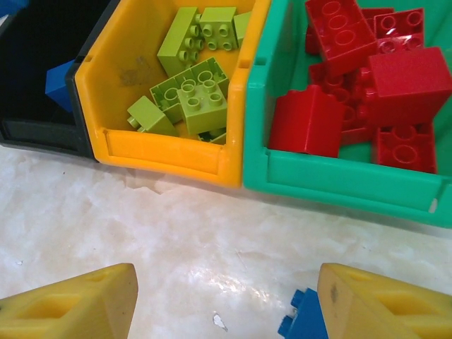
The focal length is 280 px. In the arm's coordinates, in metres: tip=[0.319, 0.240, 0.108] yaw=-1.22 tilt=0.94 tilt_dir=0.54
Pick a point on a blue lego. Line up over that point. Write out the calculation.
Blue lego: pixel (306, 325)
Spot straight below the gripper: (266, 293)
Error right in the image ≈ 0.024 m
Error up in the image ≈ -0.017 m
Image right, in the arm's axes = (cos(yaw), sin(yaw)) = (cos(-1.22), sin(-1.22)) = (0.344, -0.939)
Image up, in the arm's axes = (-sin(yaw), cos(yaw)) = (0.939, 0.344)
Move = error right · image right + error up · image up = 0.024 · (0.344, -0.939) + (-0.017) · (0.939, 0.344) = (-0.008, -0.028) m
New position = tip + move = (0.319, 0.240) + (-0.008, -0.028) = (0.311, 0.212) m
Distance to move = √((-0.008)² + (-0.028)²) = 0.029 m
Lined up already (within 0.02 m)? 0.029 ≥ 0.02, so no
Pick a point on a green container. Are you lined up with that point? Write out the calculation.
Green container: pixel (349, 181)
Spot straight below the gripper: (266, 293)
Error right in the image ≈ 0.056 m
Error up in the image ≈ 0.055 m
Image right, in the arm's axes = (cos(yaw), sin(yaw)) = (cos(-1.22), sin(-1.22)) = (0.344, -0.939)
Image up, in the arm's axes = (-sin(yaw), cos(yaw)) = (0.939, 0.344)
Move = error right · image right + error up · image up = 0.056 · (0.344, -0.939) + 0.055 · (0.939, 0.344) = (0.071, -0.034) m
New position = tip + move = (0.319, 0.240) + (0.071, -0.034) = (0.390, 0.206) m
Distance to move = √(0.071² + (-0.034)²) = 0.079 m
Lined up (within 0.02 m)? 0.079 ≥ 0.02, so no
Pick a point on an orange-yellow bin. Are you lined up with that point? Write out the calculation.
Orange-yellow bin: pixel (118, 72)
Spot straight below the gripper: (266, 293)
Error right in the image ≈ -0.095 m
Error up in the image ≈ 0.155 m
Image right, in the arm's axes = (cos(yaw), sin(yaw)) = (cos(-1.22), sin(-1.22)) = (0.344, -0.939)
Image up, in the arm's axes = (-sin(yaw), cos(yaw)) = (0.939, 0.344)
Move = error right · image right + error up · image up = -0.095 · (0.344, -0.939) + 0.155 · (0.939, 0.344) = (0.113, 0.143) m
New position = tip + move = (0.319, 0.240) + (0.113, 0.143) = (0.432, 0.383) m
Distance to move = √(0.113² + 0.143²) = 0.182 m
Lined up (within 0.02 m)? 0.182 ≥ 0.02, so no
